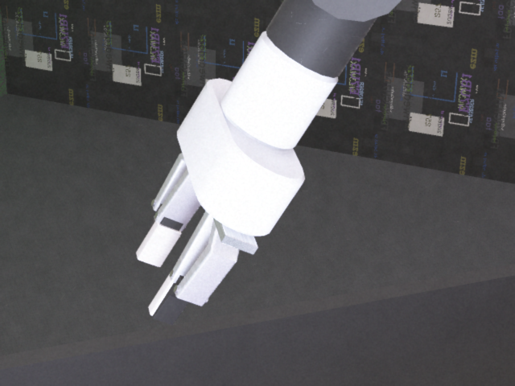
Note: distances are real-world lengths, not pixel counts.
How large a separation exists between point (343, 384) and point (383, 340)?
0.055 meters

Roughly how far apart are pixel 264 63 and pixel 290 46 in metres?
0.018

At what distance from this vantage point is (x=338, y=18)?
0.635 meters

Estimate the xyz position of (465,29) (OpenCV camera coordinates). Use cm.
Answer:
(62.5, -49.2, 353.3)

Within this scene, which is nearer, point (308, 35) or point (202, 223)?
point (308, 35)

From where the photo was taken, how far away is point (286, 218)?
3.423 m

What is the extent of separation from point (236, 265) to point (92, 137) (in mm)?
1001

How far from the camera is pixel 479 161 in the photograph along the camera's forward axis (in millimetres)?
3683

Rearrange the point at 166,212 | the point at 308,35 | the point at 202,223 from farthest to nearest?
the point at 166,212, the point at 202,223, the point at 308,35

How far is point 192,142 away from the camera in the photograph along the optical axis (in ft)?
2.277

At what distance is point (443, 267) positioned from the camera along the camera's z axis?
124.91 inches

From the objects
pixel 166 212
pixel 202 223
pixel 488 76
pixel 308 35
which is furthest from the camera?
pixel 488 76

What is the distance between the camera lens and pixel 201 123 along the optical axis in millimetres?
693

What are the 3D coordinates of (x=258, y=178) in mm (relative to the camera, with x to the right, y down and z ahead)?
(1, -8, 642)

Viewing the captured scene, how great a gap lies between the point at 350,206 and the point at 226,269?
9.340 ft

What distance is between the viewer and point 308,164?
3775mm

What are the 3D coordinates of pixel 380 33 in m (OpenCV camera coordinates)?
(0.380, -0.495, 3.645)

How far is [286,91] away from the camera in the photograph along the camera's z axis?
25.66 inches

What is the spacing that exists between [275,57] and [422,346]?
1.680ft

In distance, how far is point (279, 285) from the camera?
10.062 feet

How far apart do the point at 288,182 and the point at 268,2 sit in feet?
10.372

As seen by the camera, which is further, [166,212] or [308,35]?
[166,212]
